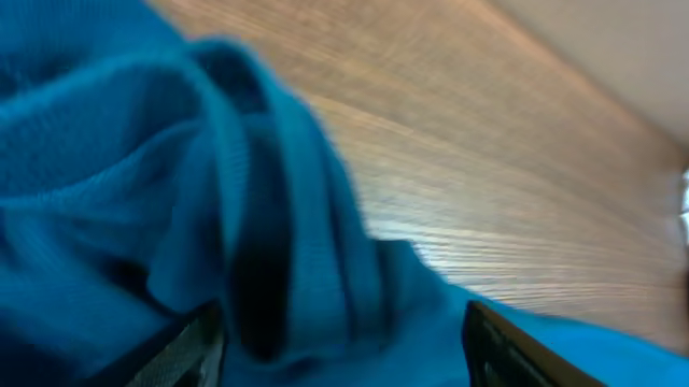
How far off is the point at [346, 95] from whoever took this picture in centimetres? Close to 13.7cm.
Any idea how far the point at [346, 95] is from the point at [621, 106] in centimetres? I'd say 32.9cm.
Find the depth of the point at [621, 106]. Use centimetres. Roughly 33.0cm.
What's the z-distance of the point at [47, 74] from the camera in centimetres? Roughly 7.5cm from the viewpoint.
Find the distance between the point at [214, 213] and the point at [66, 302]. Use centimetres. Close to 3.5cm.
